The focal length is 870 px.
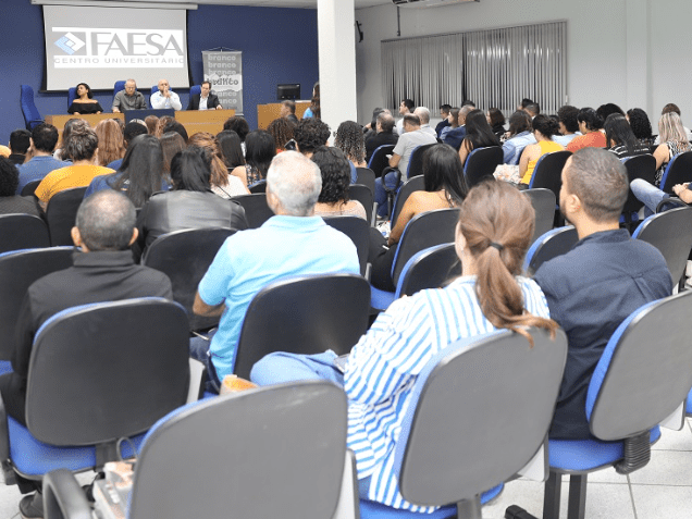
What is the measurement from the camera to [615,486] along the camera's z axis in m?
3.12

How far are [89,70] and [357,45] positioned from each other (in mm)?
5507

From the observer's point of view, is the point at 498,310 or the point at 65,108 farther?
the point at 65,108

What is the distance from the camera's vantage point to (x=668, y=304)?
2116 mm

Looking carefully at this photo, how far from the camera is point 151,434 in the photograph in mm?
1496

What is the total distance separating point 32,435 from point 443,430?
1.26 meters

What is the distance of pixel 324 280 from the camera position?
2659 millimetres

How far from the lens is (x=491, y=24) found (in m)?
15.2

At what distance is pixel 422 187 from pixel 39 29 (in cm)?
1264

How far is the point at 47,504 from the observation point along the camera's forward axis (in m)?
1.98

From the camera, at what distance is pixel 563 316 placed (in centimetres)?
229

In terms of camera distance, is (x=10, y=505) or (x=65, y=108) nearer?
(x=10, y=505)

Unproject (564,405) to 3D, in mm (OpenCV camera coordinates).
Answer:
(597, 399, 2350)

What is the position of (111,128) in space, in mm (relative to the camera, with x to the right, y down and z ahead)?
(-1635, -914, 6292)

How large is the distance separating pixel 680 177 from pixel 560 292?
15.9 feet

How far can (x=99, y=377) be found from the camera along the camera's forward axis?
2403 mm

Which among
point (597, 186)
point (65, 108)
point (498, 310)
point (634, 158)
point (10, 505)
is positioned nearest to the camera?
point (498, 310)

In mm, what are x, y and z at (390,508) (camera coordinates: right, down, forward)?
(104, 584, 2042)

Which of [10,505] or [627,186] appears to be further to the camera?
[10,505]

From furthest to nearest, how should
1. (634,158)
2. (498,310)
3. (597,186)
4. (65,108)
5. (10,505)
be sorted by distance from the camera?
(65,108)
(634,158)
(10,505)
(597,186)
(498,310)

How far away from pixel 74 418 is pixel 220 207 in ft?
6.06

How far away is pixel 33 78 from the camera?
54.6 feet

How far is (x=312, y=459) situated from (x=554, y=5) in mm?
13417
